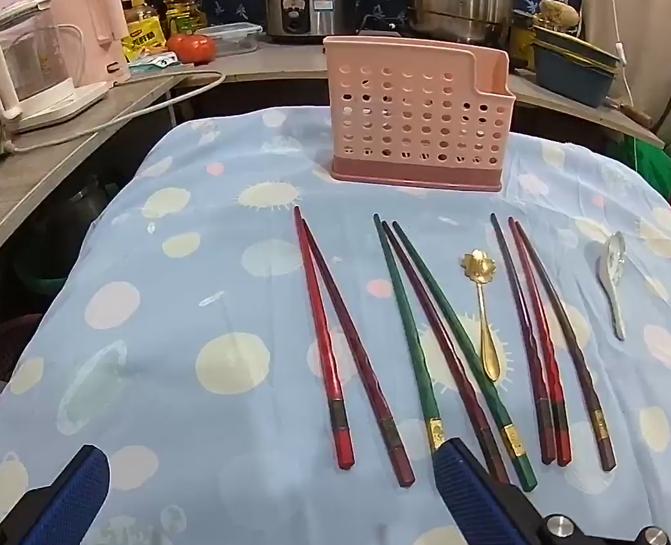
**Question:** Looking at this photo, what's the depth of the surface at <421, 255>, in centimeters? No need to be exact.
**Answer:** 32

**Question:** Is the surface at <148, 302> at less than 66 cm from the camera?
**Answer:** Yes

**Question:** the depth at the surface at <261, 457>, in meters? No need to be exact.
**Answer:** 0.19

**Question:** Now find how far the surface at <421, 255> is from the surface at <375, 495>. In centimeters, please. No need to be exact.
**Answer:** 19

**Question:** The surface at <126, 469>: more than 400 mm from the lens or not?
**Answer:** No

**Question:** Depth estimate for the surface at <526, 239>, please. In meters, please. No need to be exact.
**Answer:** 0.34

